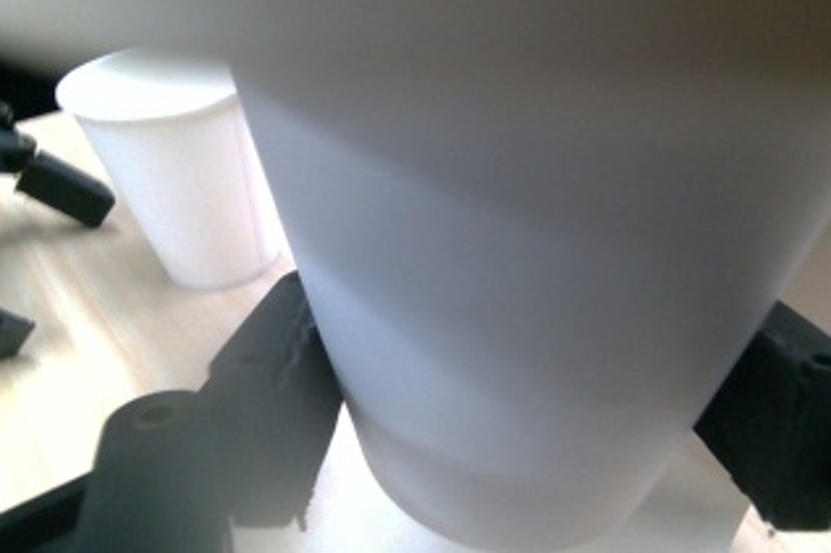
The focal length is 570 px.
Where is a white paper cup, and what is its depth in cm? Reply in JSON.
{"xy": [221, 213], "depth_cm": 24.2}
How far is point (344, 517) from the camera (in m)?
0.178
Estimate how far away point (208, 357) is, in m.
0.236
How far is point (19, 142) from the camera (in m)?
0.271
